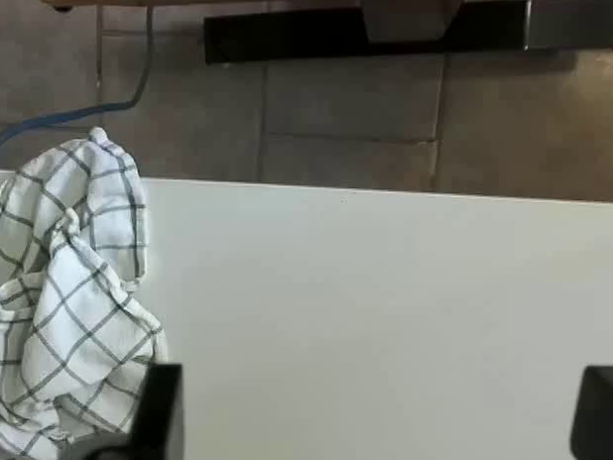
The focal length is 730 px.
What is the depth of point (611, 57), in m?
1.15
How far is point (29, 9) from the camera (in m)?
1.31
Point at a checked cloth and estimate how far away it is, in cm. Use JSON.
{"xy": [51, 323], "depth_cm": 60.3}
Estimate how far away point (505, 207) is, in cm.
56.7
